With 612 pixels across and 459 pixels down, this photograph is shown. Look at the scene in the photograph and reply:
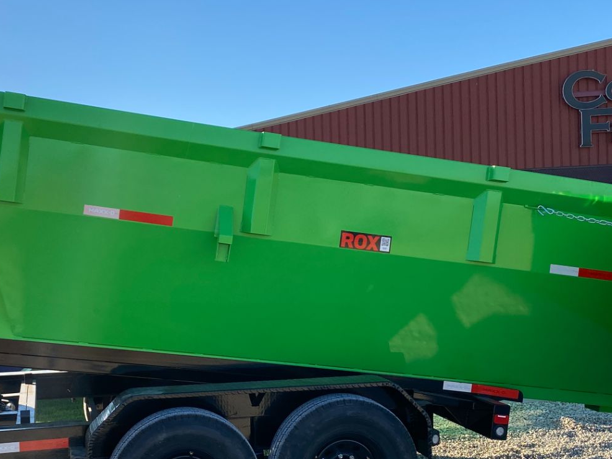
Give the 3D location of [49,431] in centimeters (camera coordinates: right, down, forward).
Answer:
(-164, 129, 458)

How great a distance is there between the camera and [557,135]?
1961cm

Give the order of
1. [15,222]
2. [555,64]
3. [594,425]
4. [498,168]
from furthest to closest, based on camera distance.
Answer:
[555,64] > [594,425] > [498,168] > [15,222]

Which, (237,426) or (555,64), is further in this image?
(555,64)

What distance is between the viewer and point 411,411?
5.23m

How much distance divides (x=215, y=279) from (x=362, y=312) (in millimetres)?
1026

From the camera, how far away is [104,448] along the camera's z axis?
4707 mm

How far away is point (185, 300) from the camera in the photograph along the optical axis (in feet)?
15.5

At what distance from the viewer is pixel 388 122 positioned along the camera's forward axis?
19.8m

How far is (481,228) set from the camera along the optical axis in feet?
16.7

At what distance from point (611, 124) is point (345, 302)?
54.4 feet

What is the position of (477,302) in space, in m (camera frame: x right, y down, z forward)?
(1.17, 0.51, 5.22)

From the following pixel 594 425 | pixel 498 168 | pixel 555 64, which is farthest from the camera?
pixel 555 64

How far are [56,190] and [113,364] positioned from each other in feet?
3.80

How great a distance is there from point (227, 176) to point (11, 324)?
64.0 inches

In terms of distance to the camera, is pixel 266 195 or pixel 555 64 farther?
pixel 555 64

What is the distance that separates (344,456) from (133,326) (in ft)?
5.42

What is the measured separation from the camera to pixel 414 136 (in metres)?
19.8

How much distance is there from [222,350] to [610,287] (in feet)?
9.28

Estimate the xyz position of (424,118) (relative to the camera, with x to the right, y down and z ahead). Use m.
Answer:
(2.99, -2.80, 19.73)

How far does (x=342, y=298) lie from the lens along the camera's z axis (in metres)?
4.98

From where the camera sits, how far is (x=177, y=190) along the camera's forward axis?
15.2 feet
